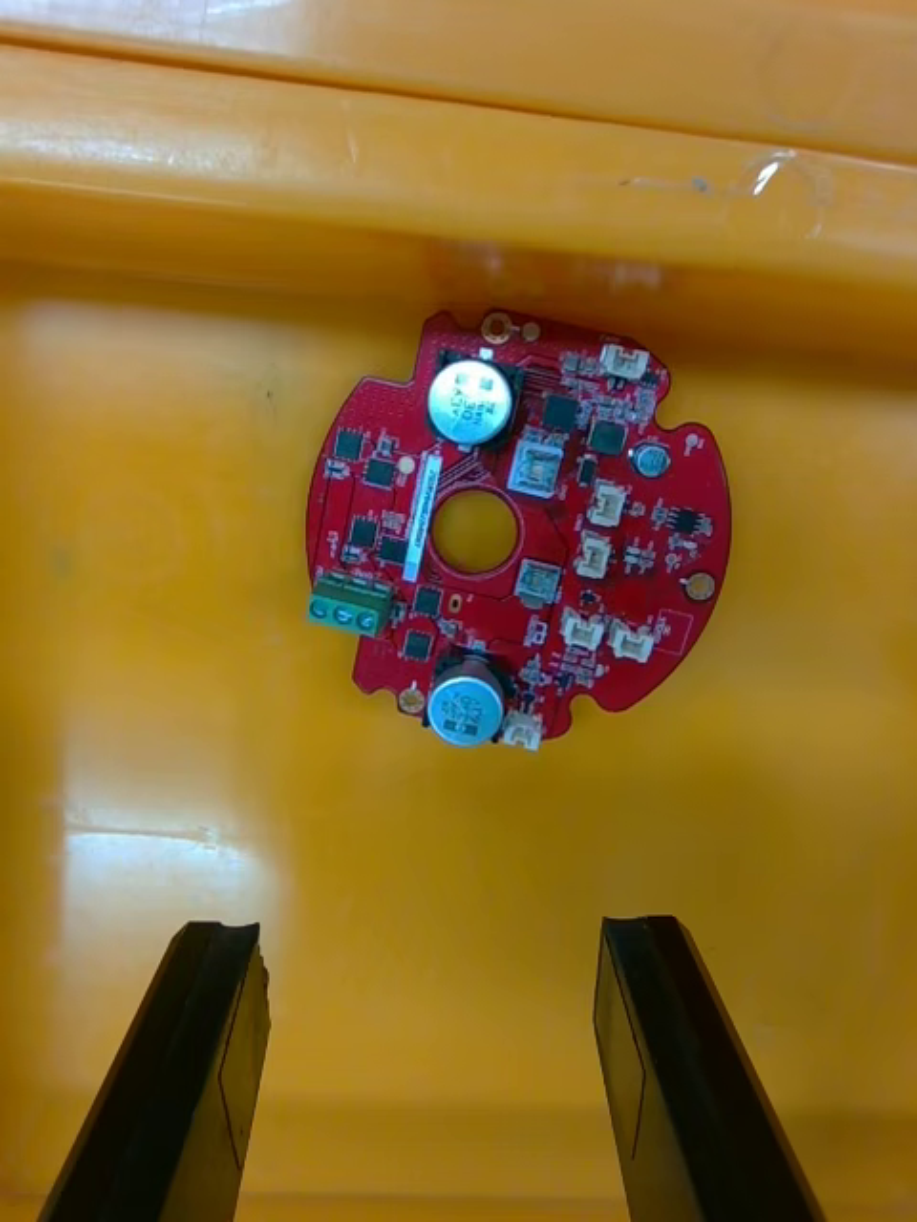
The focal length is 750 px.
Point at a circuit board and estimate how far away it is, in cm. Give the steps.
Pixel: (516, 554)
Opposite edges: (466, 746), (565, 326)
Span in pixels = √((565 - 466)² + (746 - 326)²) = 432 px
Physical span ≈ 8.8 cm
Distance = focal length · physical span / span in pixels = 750 · 8.8 / 432 = 15.3 cm
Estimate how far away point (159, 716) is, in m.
0.181
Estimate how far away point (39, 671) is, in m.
0.176
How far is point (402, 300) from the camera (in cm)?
15.2
